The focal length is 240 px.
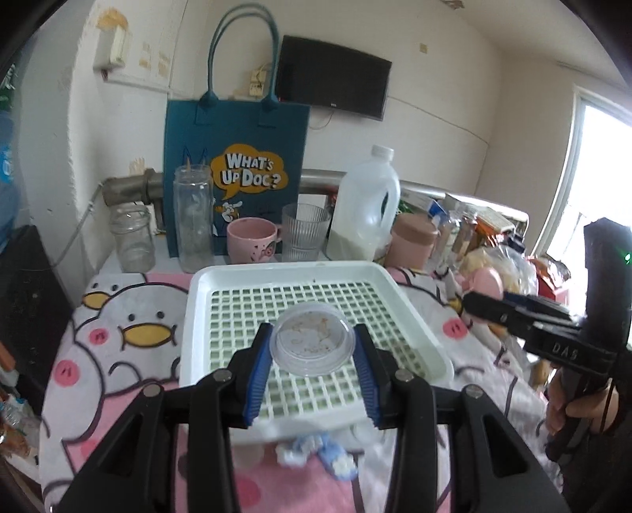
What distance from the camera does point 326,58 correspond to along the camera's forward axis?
3.502ft

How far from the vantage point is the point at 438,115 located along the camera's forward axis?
1504 mm

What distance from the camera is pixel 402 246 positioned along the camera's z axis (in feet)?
1.50

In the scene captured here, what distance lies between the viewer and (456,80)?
132.4 centimetres

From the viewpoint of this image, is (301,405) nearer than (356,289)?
Yes

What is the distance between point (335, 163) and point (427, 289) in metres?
1.39

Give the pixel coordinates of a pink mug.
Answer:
[252,238]

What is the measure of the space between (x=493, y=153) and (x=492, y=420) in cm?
269.2

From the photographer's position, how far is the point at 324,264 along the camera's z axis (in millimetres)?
401

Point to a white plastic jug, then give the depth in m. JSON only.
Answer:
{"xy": [367, 208], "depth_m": 0.419}

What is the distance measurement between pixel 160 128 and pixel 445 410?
102.3 centimetres

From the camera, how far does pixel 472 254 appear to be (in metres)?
0.45

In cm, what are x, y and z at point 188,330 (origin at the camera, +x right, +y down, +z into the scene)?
(-14.6, 7.5, 25.0)

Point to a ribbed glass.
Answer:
(305, 231)

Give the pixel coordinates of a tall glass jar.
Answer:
(192,220)

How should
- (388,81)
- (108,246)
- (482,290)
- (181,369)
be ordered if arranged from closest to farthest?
(482,290) → (181,369) → (108,246) → (388,81)

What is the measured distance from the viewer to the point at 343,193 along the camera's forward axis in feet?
1.41

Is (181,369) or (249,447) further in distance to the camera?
(181,369)

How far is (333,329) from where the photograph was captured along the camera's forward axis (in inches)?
4.86

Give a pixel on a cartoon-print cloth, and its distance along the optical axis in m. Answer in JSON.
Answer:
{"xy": [130, 336], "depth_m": 0.243}

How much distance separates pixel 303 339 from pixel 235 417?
0.209 feet

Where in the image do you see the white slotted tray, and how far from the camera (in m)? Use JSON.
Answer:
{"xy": [392, 296], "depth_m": 0.376}

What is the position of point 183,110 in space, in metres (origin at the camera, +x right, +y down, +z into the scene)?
(-0.211, -0.254, 0.293)
